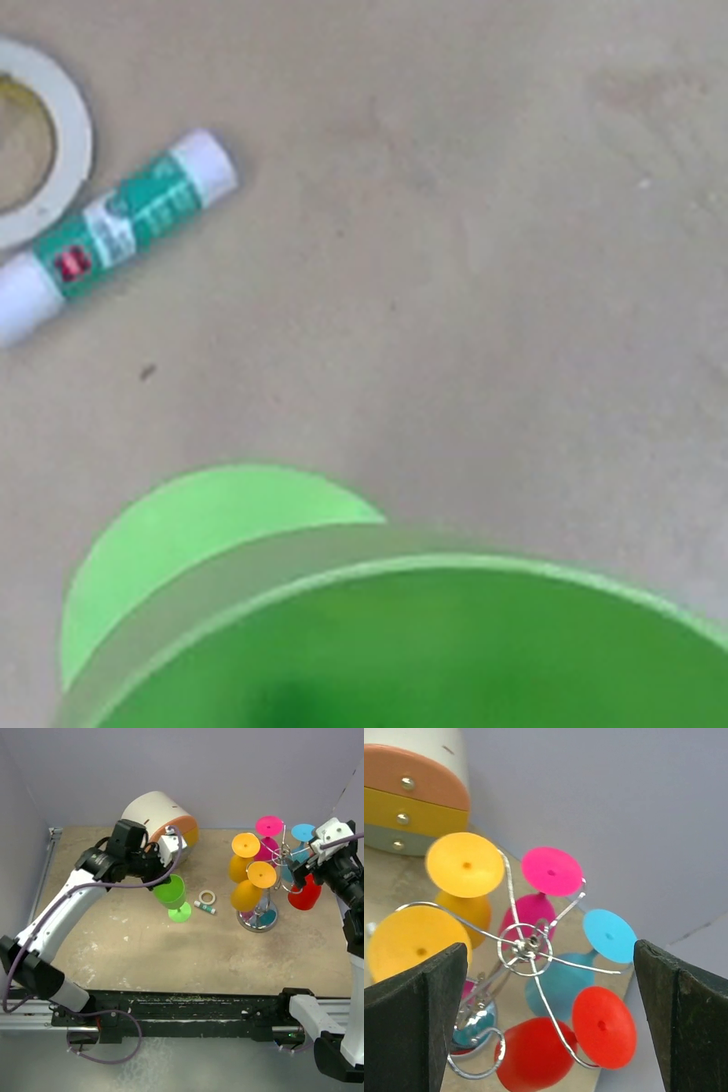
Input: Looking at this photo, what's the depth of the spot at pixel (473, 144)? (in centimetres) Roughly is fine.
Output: Seen from the camera, the spot at pixel (473, 144) lies at a depth of 44 centimeters.
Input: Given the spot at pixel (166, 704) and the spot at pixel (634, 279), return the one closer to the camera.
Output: Comparing how far the spot at pixel (166, 704) and the spot at pixel (634, 279) are from the camera, the nearer is the spot at pixel (166, 704).
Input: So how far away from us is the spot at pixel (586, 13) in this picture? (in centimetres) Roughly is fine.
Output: Measured from the camera, the spot at pixel (586, 13) is 45 centimeters away.
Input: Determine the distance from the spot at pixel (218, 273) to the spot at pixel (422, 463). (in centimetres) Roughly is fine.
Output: A string stretched from the spot at pixel (218, 273) to the spot at pixel (422, 463) would measure 8 centimeters.
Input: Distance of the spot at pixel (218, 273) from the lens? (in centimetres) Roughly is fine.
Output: From the lens, the spot at pixel (218, 273) is about 42 centimeters away.
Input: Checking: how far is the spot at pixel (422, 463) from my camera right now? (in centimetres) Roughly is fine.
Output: From where the picture was taken, the spot at pixel (422, 463) is about 42 centimeters away.
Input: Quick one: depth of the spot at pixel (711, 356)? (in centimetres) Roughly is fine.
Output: The spot at pixel (711, 356) lies at roughly 43 centimeters from the camera.
